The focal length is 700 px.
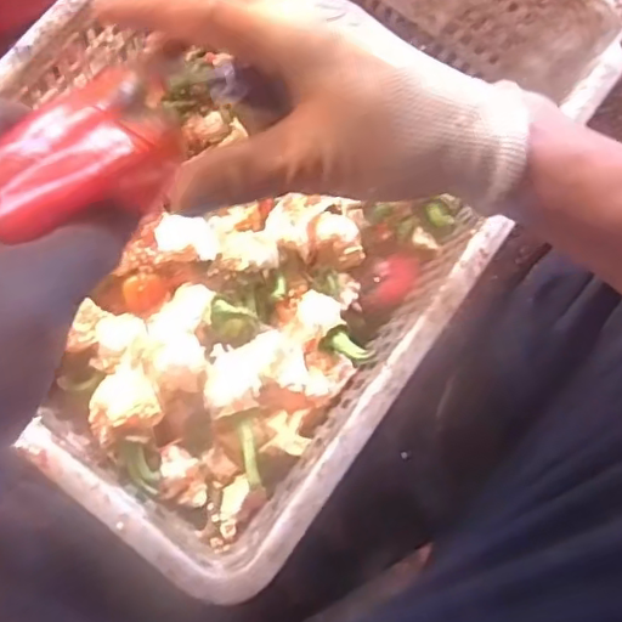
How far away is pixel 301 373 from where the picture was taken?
55.3cm

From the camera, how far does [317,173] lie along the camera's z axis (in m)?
0.29

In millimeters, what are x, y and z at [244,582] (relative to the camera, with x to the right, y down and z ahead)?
(-43, 151, 446)

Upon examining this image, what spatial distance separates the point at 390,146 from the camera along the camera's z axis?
29.1 centimetres

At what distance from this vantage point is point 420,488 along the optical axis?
59.2 centimetres

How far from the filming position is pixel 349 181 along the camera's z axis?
294mm

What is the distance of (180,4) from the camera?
0.27 m

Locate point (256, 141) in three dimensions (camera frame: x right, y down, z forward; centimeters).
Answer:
(-2.4, -7.3, 28.5)

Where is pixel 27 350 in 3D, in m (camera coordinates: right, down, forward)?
(-0.104, 0.012, 0.250)

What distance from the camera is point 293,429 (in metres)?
0.55

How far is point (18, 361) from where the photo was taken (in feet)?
0.81

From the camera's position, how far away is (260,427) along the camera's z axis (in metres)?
0.55
